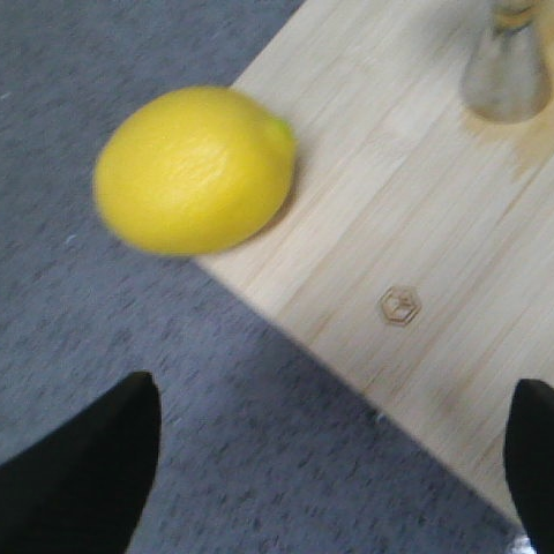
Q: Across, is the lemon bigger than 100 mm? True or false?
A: False
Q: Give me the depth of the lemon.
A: The range from the camera to the lemon is 209 mm.
